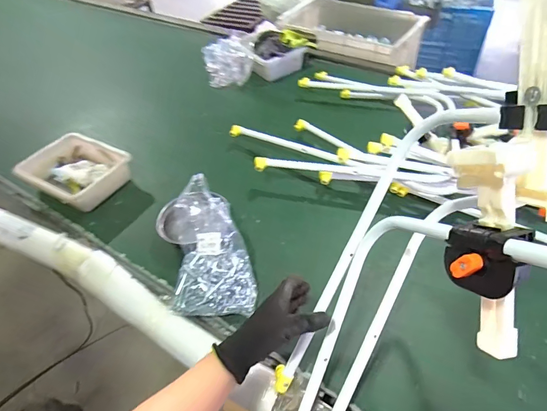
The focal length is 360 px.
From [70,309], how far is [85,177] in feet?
3.997

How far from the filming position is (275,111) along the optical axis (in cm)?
108.9

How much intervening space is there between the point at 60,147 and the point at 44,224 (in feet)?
0.784

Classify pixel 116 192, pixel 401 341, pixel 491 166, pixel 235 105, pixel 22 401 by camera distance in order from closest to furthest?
pixel 491 166 → pixel 401 341 → pixel 116 192 → pixel 235 105 → pixel 22 401

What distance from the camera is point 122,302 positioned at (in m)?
0.687

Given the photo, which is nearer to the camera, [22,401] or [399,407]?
[399,407]

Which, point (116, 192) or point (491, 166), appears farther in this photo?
point (116, 192)

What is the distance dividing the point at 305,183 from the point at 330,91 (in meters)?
0.435

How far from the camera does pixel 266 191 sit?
0.893m

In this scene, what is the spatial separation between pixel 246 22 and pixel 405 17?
1102 millimetres

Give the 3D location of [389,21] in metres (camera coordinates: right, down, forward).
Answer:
(0.510, -0.807, 1.547)

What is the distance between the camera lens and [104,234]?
34.47 inches

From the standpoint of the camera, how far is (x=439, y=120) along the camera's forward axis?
45.1 cm

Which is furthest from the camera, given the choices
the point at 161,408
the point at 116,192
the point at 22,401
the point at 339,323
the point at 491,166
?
the point at 22,401

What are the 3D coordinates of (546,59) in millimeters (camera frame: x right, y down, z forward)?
(223, -119, 280)

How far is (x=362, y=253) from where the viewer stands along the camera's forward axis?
1.651 feet

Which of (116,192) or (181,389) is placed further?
(116,192)

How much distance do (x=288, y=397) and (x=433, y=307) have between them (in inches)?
11.87

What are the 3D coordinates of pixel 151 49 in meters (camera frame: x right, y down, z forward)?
(-0.647, -0.829, 1.941)

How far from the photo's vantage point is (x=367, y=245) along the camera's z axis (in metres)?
0.498

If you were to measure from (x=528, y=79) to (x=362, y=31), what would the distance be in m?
1.542

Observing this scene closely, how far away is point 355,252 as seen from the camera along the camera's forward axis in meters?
0.508

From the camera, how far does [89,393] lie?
4.708 ft
